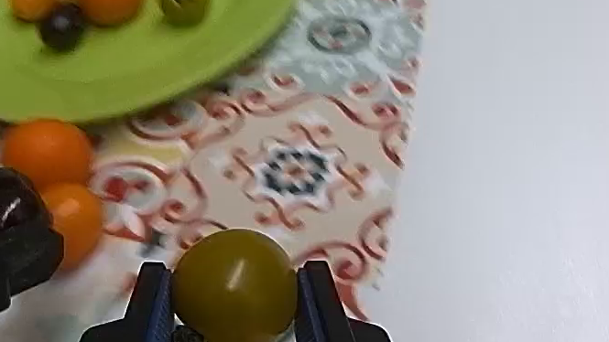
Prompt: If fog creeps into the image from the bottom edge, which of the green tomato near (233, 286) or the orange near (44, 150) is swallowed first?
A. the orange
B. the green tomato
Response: B.

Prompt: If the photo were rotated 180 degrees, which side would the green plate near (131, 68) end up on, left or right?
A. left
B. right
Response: B.

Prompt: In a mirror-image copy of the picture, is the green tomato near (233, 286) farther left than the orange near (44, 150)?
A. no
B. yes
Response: B.

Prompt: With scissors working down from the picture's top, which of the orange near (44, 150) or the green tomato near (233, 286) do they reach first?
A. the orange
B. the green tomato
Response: A.

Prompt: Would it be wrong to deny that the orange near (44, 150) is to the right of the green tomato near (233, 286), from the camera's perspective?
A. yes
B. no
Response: B.

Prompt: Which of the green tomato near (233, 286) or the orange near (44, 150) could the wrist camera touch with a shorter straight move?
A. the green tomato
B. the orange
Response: A.

